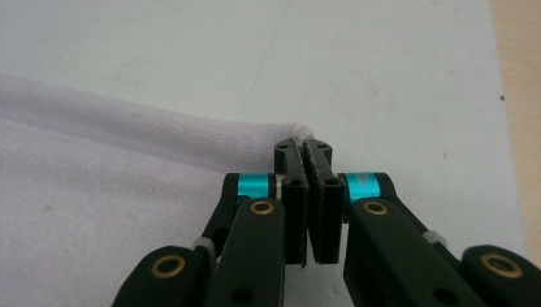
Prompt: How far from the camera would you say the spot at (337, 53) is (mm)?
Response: Maybe 159mm.

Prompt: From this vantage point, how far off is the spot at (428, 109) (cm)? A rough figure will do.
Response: Approximately 14cm.

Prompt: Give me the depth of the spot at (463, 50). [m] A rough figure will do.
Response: 0.16m.

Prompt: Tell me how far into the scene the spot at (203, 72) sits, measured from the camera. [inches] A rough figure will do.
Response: About 6in.

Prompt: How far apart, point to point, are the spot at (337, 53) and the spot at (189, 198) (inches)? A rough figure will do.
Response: roughly 4in

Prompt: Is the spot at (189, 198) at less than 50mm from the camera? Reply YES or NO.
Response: NO

